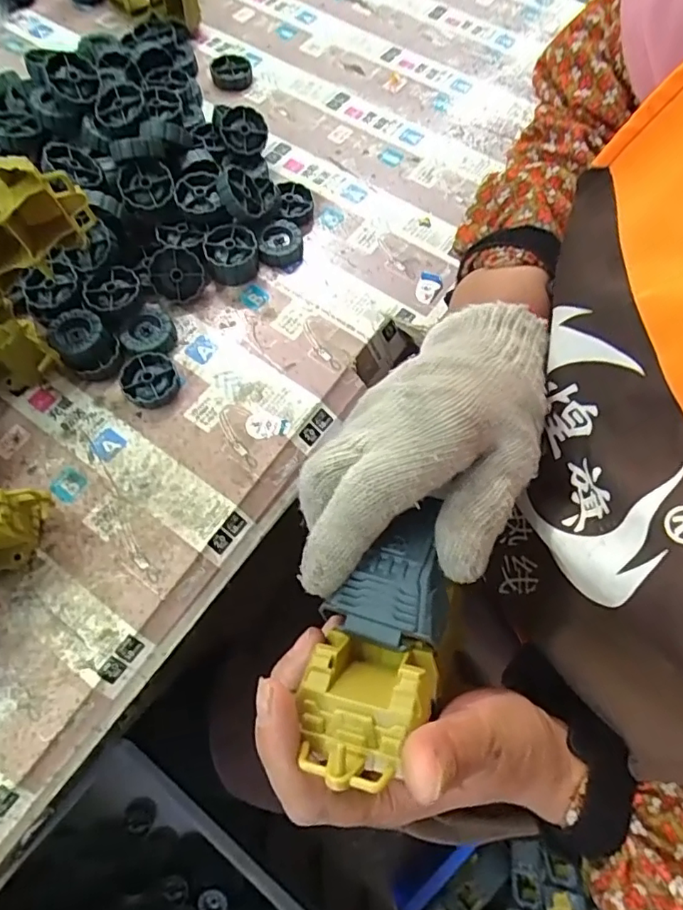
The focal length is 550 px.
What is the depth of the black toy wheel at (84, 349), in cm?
38.5
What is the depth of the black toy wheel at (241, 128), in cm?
45.8
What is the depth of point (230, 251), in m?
0.404
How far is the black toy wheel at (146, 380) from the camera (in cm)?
38.5
